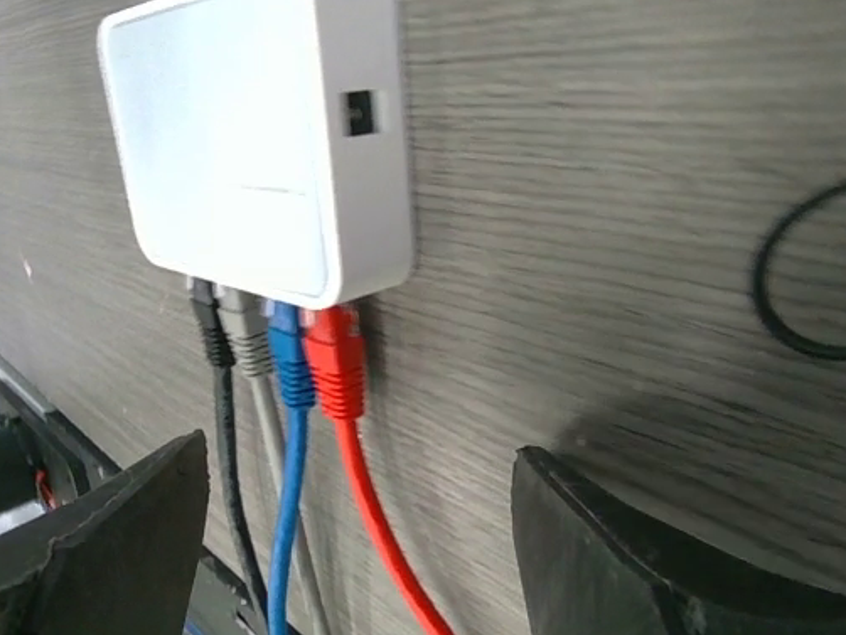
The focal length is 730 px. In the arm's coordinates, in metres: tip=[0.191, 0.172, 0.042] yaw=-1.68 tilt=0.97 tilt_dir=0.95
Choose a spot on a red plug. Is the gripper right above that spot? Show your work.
Red plug: at (334, 347)
Spot straight below the gripper: (465, 405)
Gap right in the picture: about -0.030 m
Gap up in the picture: about 0.008 m
Picture right, in the arm's axes = (cos(yaw), sin(yaw)) = (cos(-1.68), sin(-1.68)) = (-0.109, -0.994)
Picture up, in the arm's axes = (-sin(yaw), cos(yaw)) = (0.994, -0.109)
Move = gap right * picture right + gap up * picture up = -0.030 * (-0.109, -0.994) + 0.008 * (0.994, -0.109) = (0.011, 0.029) m
Goal = tip + move = (0.191, 0.172) + (0.011, 0.029) = (0.202, 0.201) m
Length of the move = sqrt(0.011^2 + 0.029^2) = 0.031 m
Lined up (within 0.02 m)? 0.031 >= 0.02, so no
